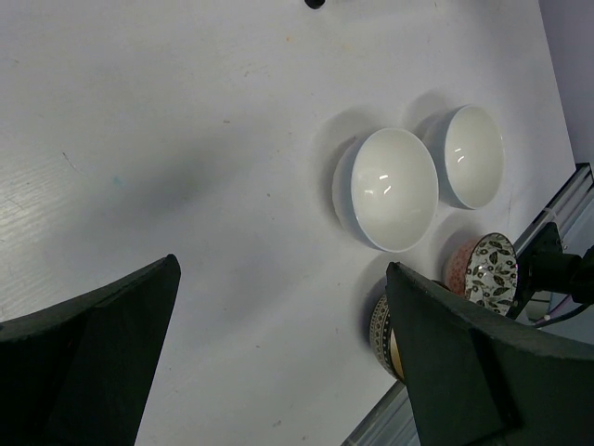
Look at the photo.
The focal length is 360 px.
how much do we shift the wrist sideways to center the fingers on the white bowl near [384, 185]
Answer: The lateral offset of the white bowl near [384, 185] from the gripper fingertips is 100 millimetres to the right.
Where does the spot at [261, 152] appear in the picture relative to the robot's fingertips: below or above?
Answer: In the picture, the spot at [261, 152] is above the robot's fingertips.
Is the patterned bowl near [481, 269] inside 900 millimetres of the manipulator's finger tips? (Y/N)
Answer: Y
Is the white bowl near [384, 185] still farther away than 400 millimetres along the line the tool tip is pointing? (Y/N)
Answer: N
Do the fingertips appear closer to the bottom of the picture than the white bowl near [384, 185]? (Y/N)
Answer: Y.
